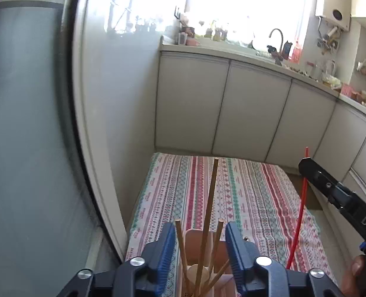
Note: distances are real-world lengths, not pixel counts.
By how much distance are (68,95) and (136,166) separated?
0.736 metres

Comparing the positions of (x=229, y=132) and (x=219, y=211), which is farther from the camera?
(x=229, y=132)

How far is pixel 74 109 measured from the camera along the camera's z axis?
0.606 ft

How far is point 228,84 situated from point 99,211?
0.970m

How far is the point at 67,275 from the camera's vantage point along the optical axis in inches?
6.61

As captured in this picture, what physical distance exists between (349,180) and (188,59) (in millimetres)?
1178

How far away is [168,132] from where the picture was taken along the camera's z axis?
121.4 centimetres

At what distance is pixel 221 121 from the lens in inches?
44.41

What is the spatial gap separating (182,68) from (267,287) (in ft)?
3.548

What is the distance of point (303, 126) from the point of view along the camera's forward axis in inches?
41.23

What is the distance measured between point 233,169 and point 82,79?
645mm

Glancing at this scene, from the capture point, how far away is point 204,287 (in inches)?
8.38

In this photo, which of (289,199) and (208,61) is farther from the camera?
(208,61)

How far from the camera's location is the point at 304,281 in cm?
5.1

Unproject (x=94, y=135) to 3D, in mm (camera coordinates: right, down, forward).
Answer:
(-130, -23, 245)

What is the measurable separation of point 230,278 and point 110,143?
1.687 ft

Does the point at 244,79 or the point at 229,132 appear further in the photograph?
the point at 229,132

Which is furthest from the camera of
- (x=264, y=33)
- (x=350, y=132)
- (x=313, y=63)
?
(x=313, y=63)

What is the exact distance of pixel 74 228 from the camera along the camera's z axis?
0.215 metres

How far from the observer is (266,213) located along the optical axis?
0.521m

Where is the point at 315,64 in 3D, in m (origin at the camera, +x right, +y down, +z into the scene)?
(1.142, -0.836, 1.193)

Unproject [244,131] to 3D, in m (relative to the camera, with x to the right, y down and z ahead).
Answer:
(0.396, -0.123, 1.138)

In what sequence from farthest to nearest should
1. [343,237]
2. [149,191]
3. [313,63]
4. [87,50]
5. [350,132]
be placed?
[313,63], [350,132], [343,237], [149,191], [87,50]
